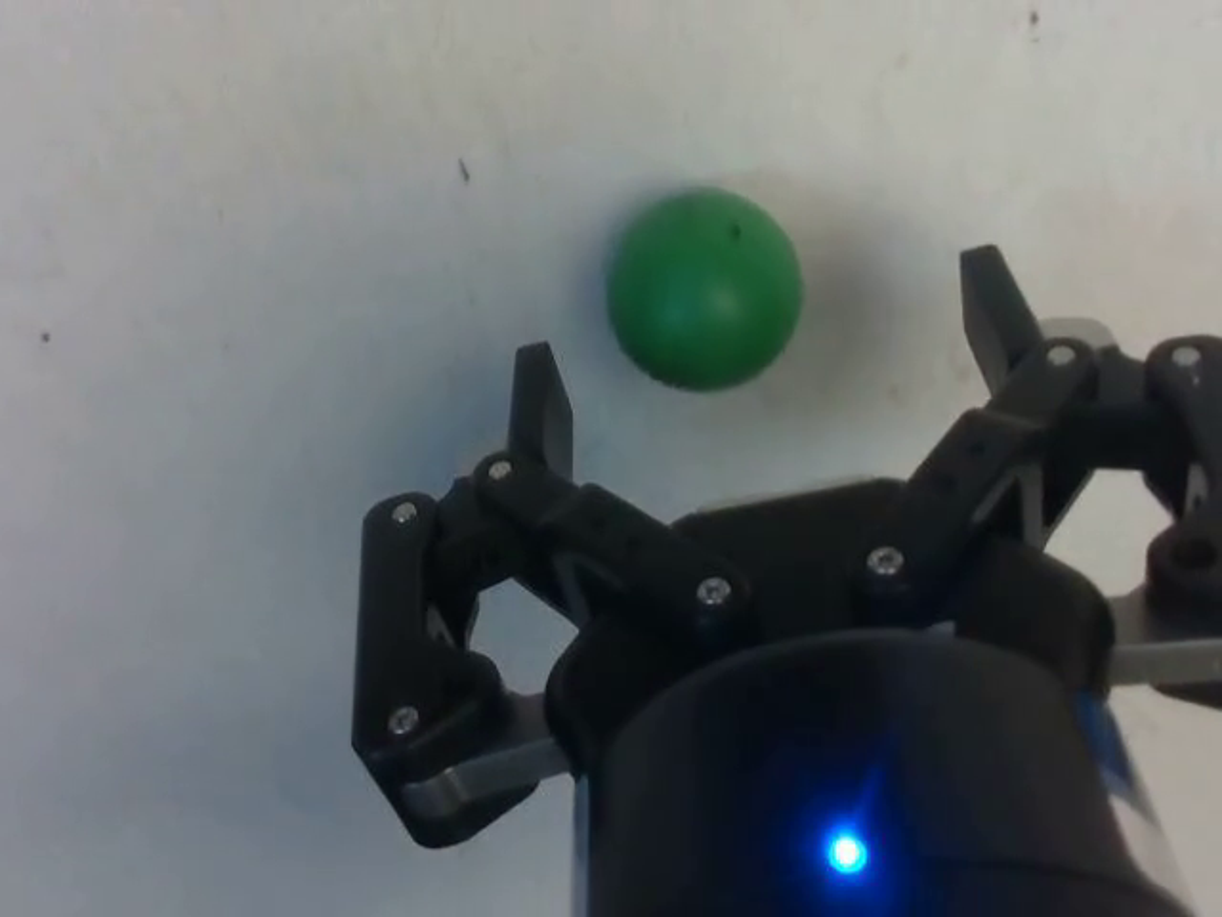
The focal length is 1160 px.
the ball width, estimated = 43 mm
